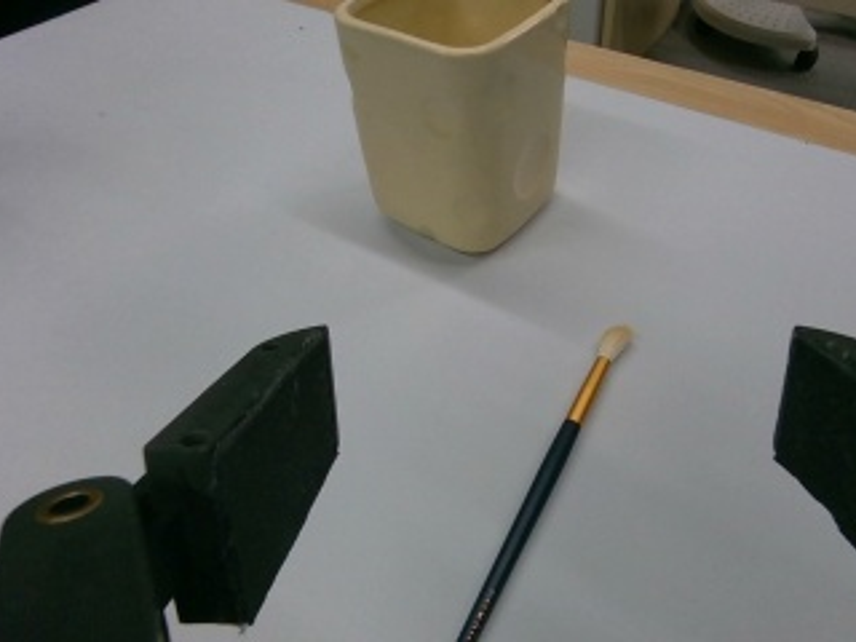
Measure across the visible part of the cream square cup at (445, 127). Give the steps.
Real span ~ 9.6 cm
Edges: (357, 127), (560, 127)
Span in the image = 560 - 357 = 203 px
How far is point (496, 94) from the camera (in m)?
0.229
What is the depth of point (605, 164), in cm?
35.0
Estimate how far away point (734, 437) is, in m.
0.228
